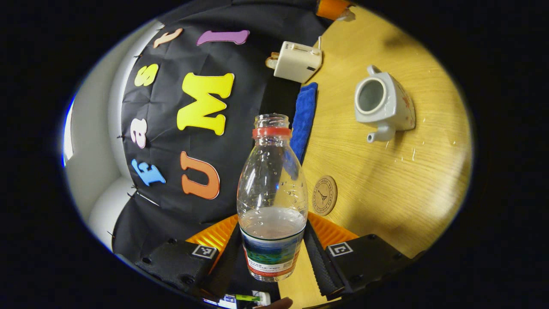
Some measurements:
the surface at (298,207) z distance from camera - 3 in.
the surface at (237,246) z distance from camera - 3 in.
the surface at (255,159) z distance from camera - 4 in.
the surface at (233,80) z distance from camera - 19 in.
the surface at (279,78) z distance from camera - 19 in.
